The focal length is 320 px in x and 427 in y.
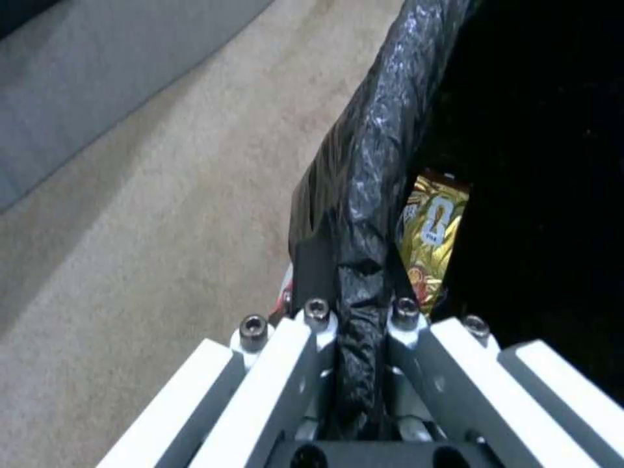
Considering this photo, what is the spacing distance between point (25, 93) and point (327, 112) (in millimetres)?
474

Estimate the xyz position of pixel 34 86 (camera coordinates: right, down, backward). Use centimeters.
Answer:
(-36.8, -14.5, -41.5)

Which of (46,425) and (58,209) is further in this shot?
(58,209)

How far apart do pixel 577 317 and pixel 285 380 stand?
22.7 centimetres

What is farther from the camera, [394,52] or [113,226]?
[113,226]

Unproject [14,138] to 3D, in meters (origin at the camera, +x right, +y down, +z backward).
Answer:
(-0.401, -0.096, -0.423)

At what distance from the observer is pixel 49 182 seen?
0.490 metres

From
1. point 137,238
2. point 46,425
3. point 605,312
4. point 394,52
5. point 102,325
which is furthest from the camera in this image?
point 137,238

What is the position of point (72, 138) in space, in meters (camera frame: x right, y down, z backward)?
(-0.378, -0.112, -0.495)

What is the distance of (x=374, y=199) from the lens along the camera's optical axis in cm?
9.7

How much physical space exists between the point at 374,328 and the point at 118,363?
414 mm

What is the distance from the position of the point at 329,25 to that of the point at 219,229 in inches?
20.32

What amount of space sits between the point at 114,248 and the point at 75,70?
20.0 cm

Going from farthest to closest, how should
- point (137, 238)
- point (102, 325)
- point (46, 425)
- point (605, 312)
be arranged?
point (137, 238), point (102, 325), point (46, 425), point (605, 312)

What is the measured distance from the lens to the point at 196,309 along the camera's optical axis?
0.438 m

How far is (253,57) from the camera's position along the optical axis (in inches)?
27.35

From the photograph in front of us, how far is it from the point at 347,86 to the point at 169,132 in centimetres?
37.0

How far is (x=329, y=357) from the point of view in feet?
0.306

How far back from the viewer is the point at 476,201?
0.257 metres

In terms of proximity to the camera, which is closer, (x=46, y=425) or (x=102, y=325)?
(x=46, y=425)

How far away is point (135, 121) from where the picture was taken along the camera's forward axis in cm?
56.7

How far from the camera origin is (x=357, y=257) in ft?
0.311

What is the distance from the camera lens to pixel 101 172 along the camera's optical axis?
1.680ft
